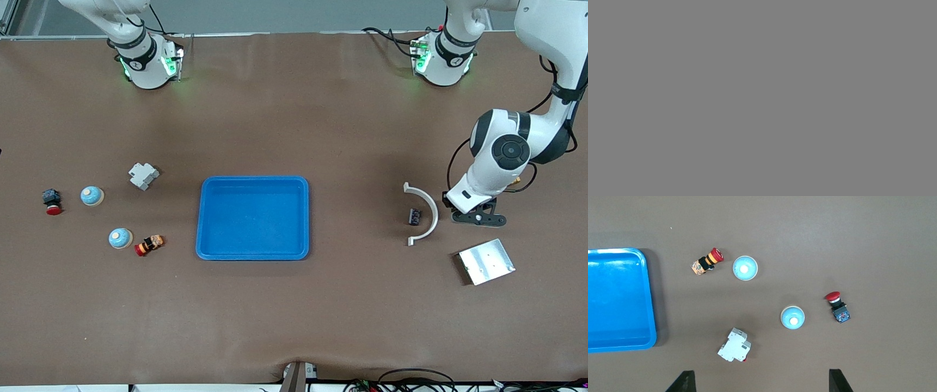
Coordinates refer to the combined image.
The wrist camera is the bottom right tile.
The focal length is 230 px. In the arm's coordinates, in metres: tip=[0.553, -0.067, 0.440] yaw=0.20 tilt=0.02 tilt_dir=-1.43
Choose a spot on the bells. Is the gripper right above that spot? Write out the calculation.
Bells: pixel (745, 268)
Spot straight below the gripper: (771, 291)
Gap right in the image ≈ -0.062 m
Gap up in the image ≈ 0.063 m
Image right, in the arm's axes = (cos(yaw), sin(yaw)) = (cos(0.20), sin(0.20)) = (0.980, 0.199)
Image up, in the arm's axes = (-sin(yaw), cos(yaw)) = (-0.199, 0.980)
Move = gap right × image right + gap up × image up = -0.062 × (0.980, 0.199) + 0.063 × (-0.199, 0.980) = (-0.073, 0.049) m
Target = tip + move = (0.553, -0.067) + (-0.073, 0.049) = (0.480, -0.018) m
Distance to move = √((-0.073)² + 0.049²) = 0.088 m
Lined up (within 0.02 m)? 0.088 ≥ 0.02, so no
